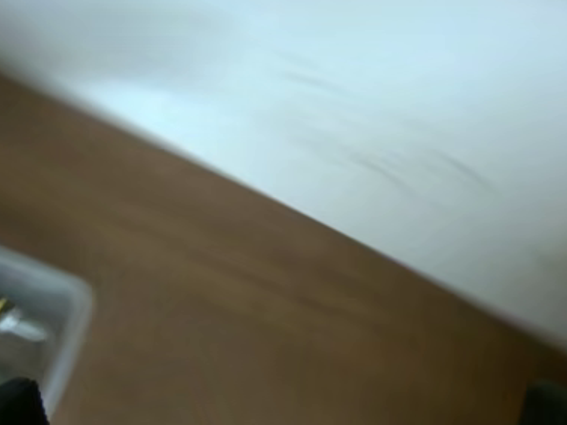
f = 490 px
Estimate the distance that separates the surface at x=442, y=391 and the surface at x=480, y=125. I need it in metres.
0.326m
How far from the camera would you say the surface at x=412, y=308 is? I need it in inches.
24.1in
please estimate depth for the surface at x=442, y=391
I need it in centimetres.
57.7cm
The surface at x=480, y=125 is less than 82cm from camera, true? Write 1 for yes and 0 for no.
1
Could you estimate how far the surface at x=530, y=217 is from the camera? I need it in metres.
0.498m
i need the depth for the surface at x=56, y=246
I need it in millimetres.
482mm
